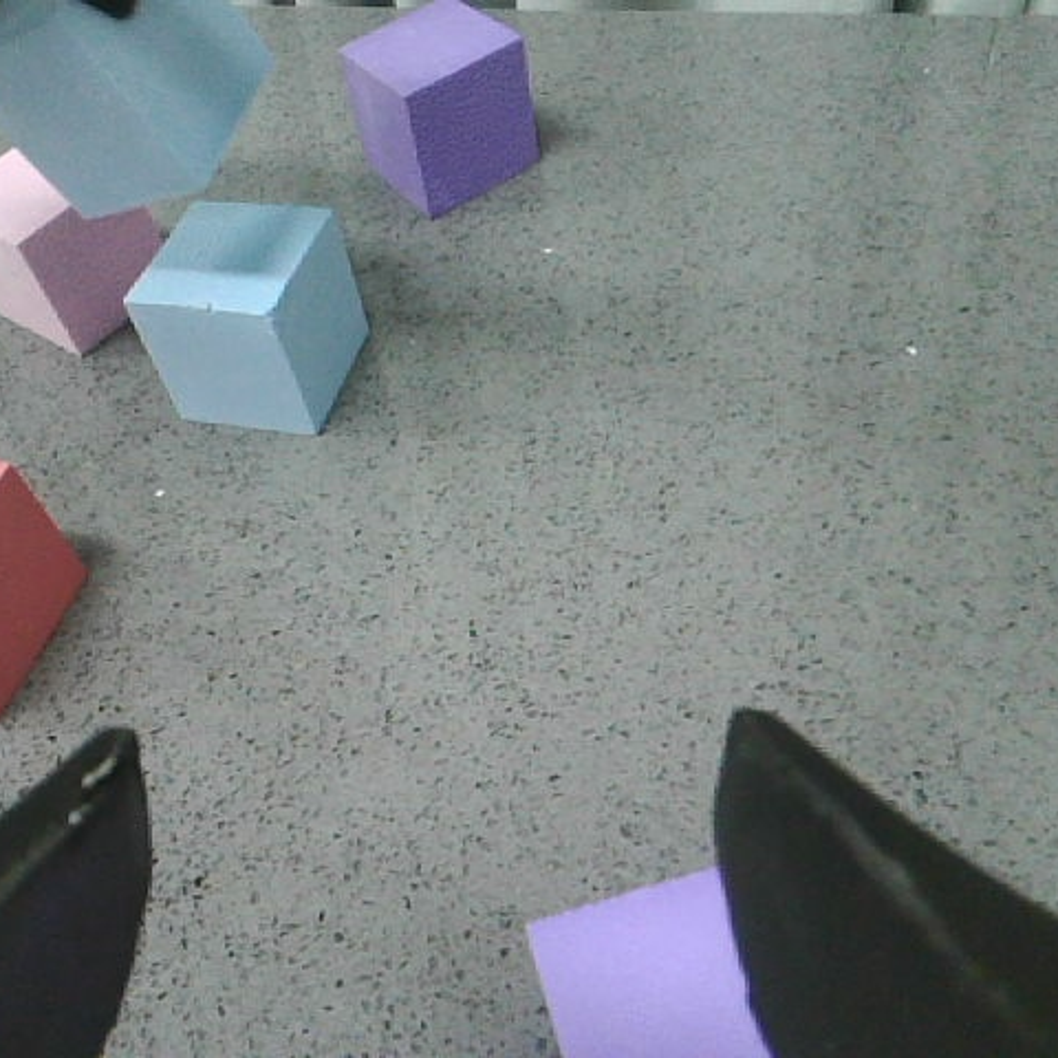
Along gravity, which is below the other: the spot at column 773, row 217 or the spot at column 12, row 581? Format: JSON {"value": "spot at column 773, row 217"}
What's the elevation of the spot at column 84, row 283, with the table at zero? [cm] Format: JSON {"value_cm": 2.8}
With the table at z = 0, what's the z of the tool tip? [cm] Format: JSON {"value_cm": 17.8}
